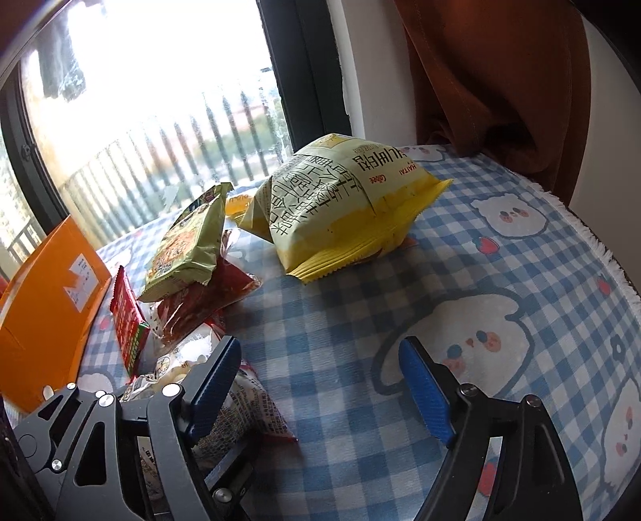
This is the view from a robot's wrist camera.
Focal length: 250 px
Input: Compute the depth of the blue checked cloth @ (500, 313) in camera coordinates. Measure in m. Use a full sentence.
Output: Along the camera's viewing axis, the blue checked cloth @ (500, 313) is 0.137 meters out.
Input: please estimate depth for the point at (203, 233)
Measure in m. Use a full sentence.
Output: Measured from the camera, the point at (203, 233) is 0.161 meters away.
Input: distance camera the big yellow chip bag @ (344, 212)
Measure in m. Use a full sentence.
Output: The z-distance from the camera to the big yellow chip bag @ (344, 212) is 0.129 meters.
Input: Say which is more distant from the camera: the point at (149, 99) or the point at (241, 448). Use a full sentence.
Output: Checking the point at (149, 99) against the point at (241, 448), the farther from the camera turns out to be the point at (149, 99).
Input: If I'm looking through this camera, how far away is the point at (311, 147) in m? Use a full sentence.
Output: Measured from the camera, the point at (311, 147) is 0.163 meters away.
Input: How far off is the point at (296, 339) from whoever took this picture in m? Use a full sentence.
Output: The depth of the point at (296, 339) is 0.158 meters.
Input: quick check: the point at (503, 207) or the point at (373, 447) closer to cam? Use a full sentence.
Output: The nearer to the camera, of the point at (503, 207) and the point at (373, 447), is the point at (373, 447).
